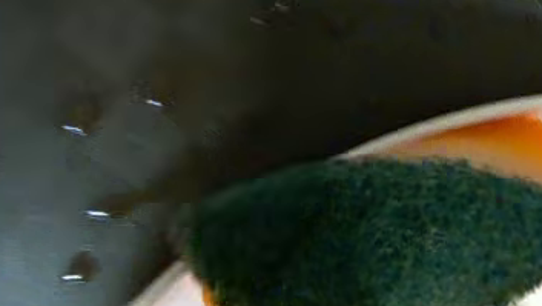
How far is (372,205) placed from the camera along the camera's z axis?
0.224ft

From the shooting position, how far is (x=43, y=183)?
8.7 centimetres

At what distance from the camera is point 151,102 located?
0.277 ft

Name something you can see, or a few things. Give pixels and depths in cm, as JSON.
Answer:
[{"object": "sponge", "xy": [380, 252], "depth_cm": 6.9}]

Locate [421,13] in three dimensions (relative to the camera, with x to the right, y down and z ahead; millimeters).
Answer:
(26, -24, 83)

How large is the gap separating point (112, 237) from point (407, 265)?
0.051 meters

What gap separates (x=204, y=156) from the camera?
8.8 cm

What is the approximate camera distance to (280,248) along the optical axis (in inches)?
2.78

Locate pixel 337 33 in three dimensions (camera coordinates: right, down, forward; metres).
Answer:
(0.011, -0.020, 0.083)

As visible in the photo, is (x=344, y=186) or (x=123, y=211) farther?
(x=123, y=211)

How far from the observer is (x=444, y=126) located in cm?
8.5

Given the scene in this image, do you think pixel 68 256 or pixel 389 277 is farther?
pixel 68 256

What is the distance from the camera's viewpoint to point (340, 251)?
0.069 m

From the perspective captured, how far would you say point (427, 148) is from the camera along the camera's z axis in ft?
0.273

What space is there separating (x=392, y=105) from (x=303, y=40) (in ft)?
0.064

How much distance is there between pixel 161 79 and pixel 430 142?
0.150 ft

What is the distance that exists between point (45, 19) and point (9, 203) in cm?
3.1
